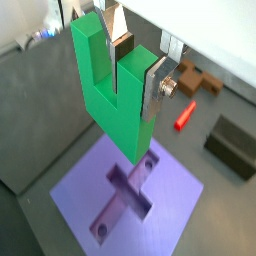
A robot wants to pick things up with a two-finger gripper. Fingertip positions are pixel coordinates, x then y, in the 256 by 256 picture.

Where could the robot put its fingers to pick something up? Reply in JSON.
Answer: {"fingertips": [[180, 112], [191, 122]]}

